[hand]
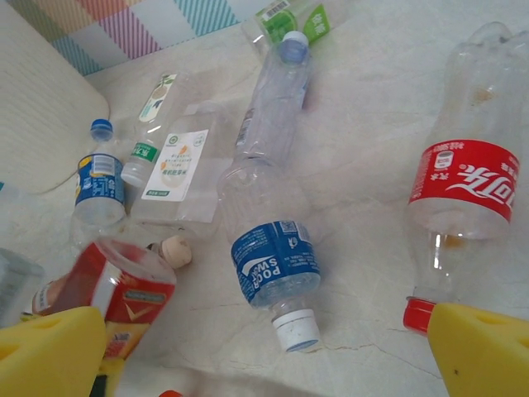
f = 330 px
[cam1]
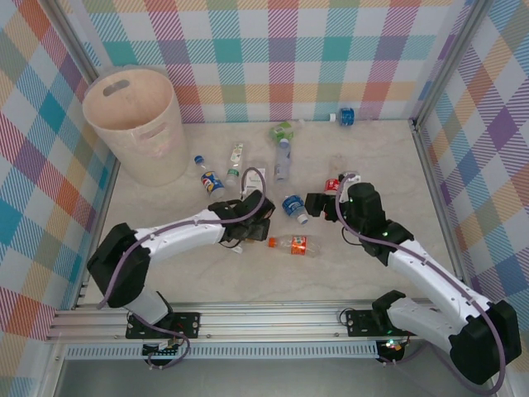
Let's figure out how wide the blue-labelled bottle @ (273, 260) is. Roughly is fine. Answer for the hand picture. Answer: Approx. 64 mm.
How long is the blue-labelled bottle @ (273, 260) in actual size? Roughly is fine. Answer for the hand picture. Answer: Approx. 167 mm.
